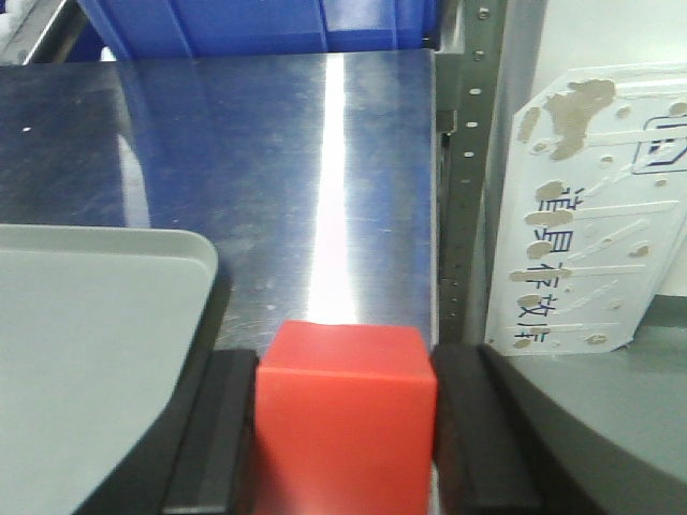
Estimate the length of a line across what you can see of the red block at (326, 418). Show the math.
Physical size ≈ 3.2 cm
Edge pixels: (256, 418), (434, 418)
Size in the image = 434 - 256 = 178 px
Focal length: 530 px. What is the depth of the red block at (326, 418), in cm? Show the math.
Depth = focal length × physical size / size in the image = 530 × 3.2 / 178 = 9.5 cm
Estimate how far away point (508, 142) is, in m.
0.76
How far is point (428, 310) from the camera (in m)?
0.28
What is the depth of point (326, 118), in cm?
42.2
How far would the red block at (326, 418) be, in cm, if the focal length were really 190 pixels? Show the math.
Depth = focal length × physical size / size in the image = 190 × 3.2 / 178 = 3.4 cm
